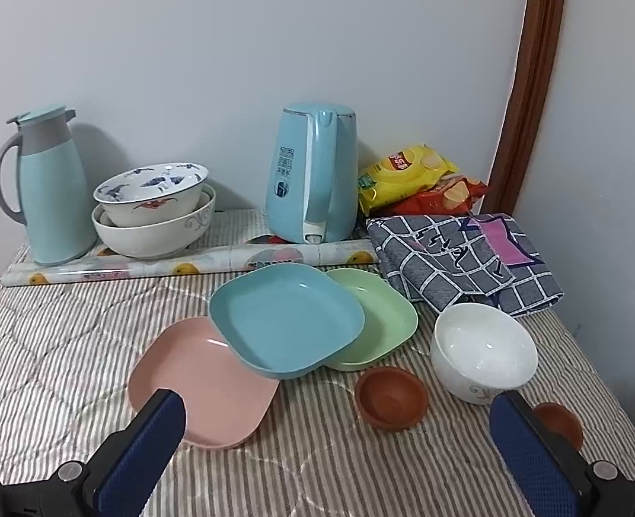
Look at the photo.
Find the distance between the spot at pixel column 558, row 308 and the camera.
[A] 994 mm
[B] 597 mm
[B] 597 mm
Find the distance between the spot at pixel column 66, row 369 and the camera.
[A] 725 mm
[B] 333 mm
[B] 333 mm
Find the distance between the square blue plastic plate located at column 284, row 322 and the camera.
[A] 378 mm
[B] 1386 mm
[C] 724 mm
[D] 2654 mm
[A] 378 mm
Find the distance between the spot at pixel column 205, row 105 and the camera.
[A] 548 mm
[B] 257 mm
[A] 548 mm
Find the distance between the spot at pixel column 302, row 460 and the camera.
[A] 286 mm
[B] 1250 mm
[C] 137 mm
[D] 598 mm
[A] 286 mm
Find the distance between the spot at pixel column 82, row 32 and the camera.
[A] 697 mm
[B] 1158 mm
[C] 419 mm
[C] 419 mm
